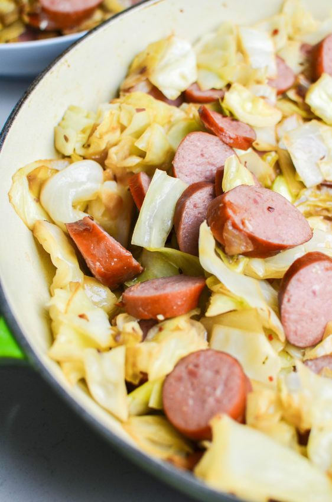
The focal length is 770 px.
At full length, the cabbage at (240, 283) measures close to 4.9 cm.
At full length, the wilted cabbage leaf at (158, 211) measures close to 3.1 cm.
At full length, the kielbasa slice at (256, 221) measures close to 4.1 cm.
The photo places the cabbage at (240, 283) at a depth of 29.3 cm.
